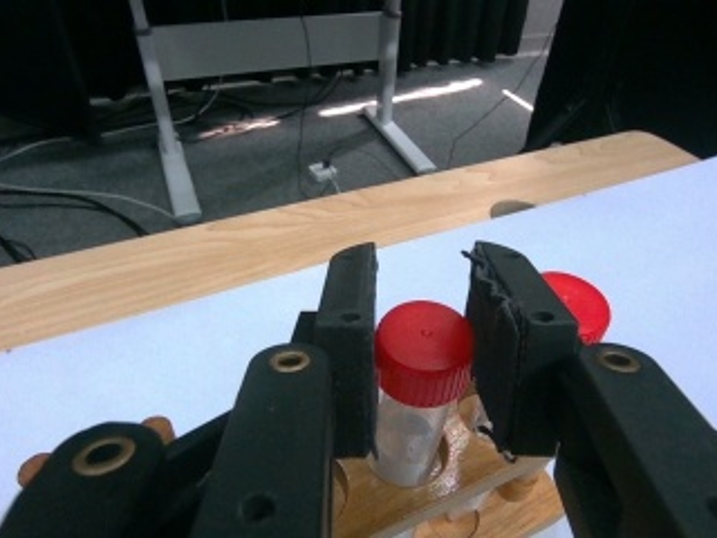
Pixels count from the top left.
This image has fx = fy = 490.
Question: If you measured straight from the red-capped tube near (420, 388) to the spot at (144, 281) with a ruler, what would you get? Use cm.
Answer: distance from the red-capped tube near (420, 388) to the spot at (144, 281) is roughly 28.3 cm

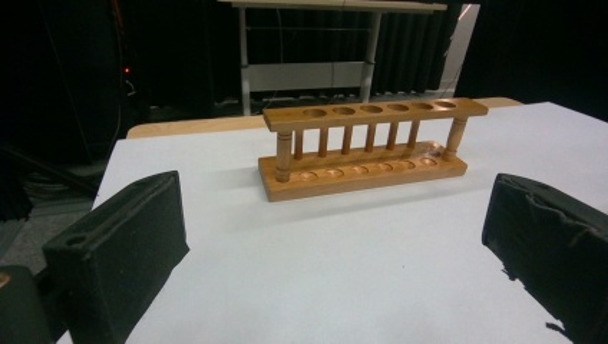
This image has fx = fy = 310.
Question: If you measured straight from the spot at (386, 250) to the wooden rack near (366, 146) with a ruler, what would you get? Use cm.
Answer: distance from the spot at (386, 250) to the wooden rack near (366, 146) is roughly 15.0 cm

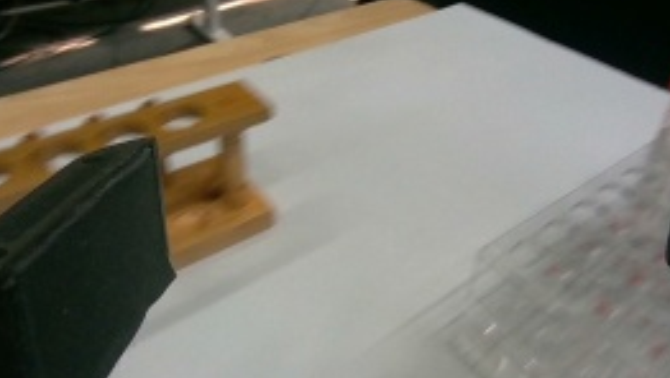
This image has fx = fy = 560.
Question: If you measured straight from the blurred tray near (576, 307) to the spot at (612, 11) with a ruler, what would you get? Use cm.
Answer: distance from the blurred tray near (576, 307) to the spot at (612, 11) is roughly 104.0 cm

